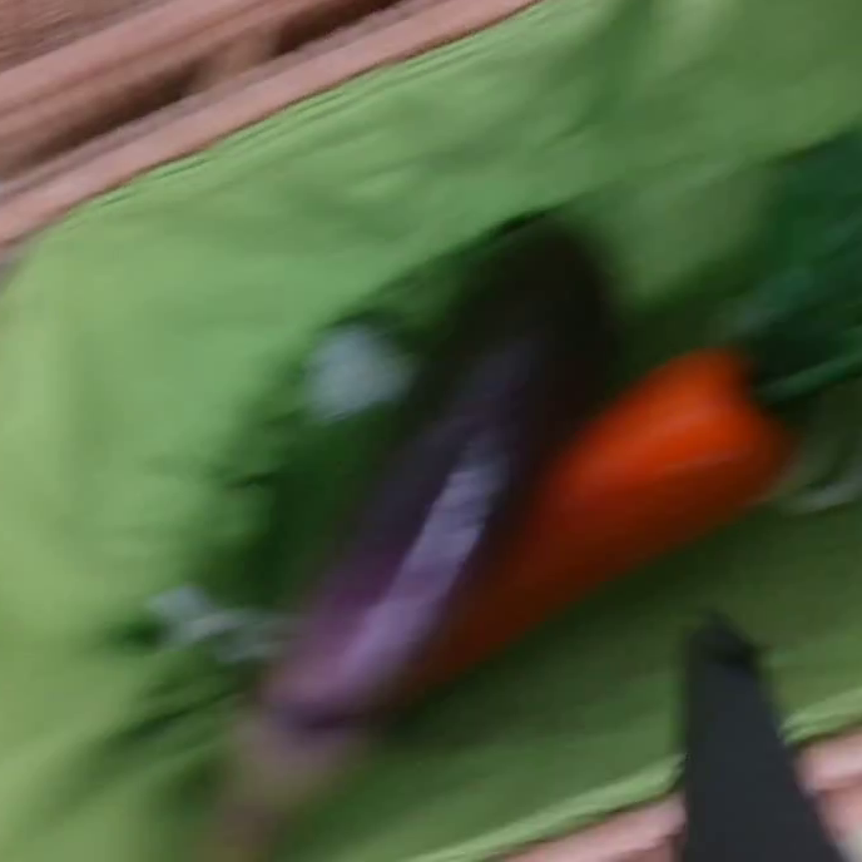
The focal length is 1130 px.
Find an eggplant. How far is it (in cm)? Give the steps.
Location: (508, 384)
Edge pixels: (303, 798), (581, 239)
Apparent size = √((581 - 303)² + (798 - 239)²) = 624 px
Actual size ≈ 13.8 cm
Distance = focal length × actual size / apparent size = 1130 × 13.8 / 624 = 25.0 cm
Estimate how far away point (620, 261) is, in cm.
26.4
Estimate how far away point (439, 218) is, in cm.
25.8
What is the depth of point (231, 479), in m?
0.274
